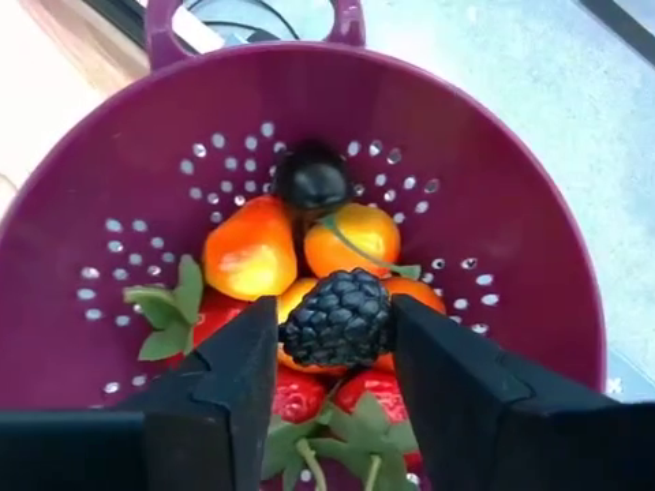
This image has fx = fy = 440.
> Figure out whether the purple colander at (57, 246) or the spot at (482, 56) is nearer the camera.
The purple colander at (57, 246), it seems.
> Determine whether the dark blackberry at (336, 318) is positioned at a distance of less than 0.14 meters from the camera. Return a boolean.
true
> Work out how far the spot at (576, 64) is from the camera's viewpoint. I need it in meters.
I'd estimate 1.293 meters.
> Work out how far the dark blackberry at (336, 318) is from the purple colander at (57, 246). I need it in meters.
My estimate is 0.072 meters.
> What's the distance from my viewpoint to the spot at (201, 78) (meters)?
The spot at (201, 78) sits about 0.108 meters away.
